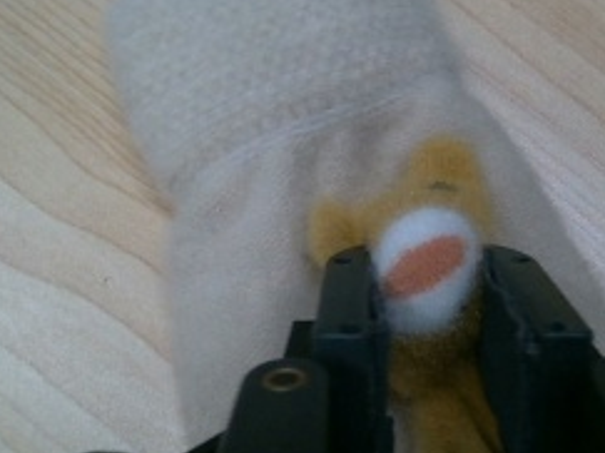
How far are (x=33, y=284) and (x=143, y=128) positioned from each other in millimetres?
44

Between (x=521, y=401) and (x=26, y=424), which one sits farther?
(x=26, y=424)

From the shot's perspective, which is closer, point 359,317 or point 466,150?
point 359,317

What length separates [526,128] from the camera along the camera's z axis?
0.13 m

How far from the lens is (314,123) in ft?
0.37

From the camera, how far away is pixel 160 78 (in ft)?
0.44

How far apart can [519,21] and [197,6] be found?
0.08m

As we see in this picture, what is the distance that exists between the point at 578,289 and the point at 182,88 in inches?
4.09

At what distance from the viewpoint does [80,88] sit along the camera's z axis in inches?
5.61

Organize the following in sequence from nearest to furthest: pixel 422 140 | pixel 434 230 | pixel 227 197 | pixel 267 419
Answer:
1. pixel 267 419
2. pixel 434 230
3. pixel 422 140
4. pixel 227 197

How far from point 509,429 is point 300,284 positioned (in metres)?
0.05

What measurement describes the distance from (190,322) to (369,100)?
63mm

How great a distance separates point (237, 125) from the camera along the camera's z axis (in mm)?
129

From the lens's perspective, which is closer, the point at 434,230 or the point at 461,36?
the point at 434,230

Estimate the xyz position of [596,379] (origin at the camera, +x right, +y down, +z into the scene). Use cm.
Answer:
(3.5, 1.8, 6.0)

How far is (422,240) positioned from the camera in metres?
0.09

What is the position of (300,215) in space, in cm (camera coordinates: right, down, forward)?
(0.0, -0.2, 10.6)

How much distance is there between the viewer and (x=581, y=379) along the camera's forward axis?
64 millimetres

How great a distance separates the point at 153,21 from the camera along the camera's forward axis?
139mm

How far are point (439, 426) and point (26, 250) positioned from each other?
102 millimetres

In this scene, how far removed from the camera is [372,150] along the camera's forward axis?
110 mm

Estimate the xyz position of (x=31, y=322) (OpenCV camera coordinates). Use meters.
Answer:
(-0.060, 0.022, 0.130)

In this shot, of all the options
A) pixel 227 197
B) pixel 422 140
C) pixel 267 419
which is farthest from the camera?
pixel 227 197
